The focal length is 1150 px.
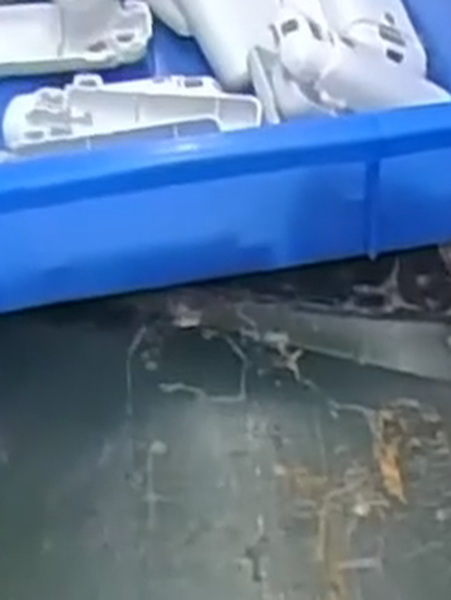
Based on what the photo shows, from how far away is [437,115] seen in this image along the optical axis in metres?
0.394

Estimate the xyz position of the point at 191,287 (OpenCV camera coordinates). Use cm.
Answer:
(-1.3, -0.5, 45.4)

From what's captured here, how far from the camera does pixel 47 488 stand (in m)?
0.403

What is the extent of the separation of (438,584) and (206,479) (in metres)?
0.089

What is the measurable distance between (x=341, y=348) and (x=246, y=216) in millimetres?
60

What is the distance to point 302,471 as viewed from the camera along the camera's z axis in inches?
15.58

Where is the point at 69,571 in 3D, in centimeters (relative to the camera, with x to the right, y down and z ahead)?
(-5.0, 8.8, 37.8)

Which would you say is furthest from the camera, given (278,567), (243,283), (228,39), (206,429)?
(228,39)

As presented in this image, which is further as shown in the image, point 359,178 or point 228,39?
point 228,39

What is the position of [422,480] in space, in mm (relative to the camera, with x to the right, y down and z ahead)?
(67, 62, 390)

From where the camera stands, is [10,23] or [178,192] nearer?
[178,192]

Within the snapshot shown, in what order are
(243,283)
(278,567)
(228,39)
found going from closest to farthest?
(278,567) → (243,283) → (228,39)

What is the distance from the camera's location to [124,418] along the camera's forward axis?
41.8cm

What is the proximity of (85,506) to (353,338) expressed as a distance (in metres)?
0.116

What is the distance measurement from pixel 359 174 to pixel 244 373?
0.085 metres

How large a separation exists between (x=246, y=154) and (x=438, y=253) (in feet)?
0.346

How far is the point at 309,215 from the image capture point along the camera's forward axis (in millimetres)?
430

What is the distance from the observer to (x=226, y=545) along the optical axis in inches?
14.96

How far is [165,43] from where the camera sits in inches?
21.47

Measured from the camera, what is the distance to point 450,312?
43.8cm

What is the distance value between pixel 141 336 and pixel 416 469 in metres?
0.116

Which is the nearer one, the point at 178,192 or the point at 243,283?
the point at 178,192

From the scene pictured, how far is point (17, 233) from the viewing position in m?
0.408
